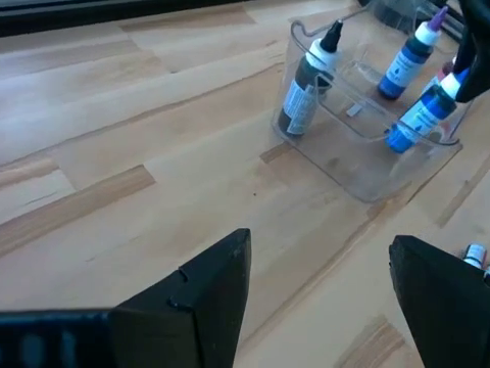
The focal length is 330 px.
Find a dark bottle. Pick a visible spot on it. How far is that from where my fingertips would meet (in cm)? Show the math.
Where the fingertips would meet: at (324, 246), depth ≈ 11.0 cm
Dark bottle: at (303, 82), depth ≈ 29.9 cm
Forward = object depth - fingertip depth = 29.9 - 11.0 = 18.9 cm
Right of the fingertips ≈ -0.1 cm
Down from the fingertips ≈ -11.5 cm
Total distance = √(forward² + right² + down²) = √(18.9² + (-0.1)² + (-11.5)²) = 22.1 cm
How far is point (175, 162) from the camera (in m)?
0.292
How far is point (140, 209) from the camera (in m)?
0.259
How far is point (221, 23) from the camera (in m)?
0.421
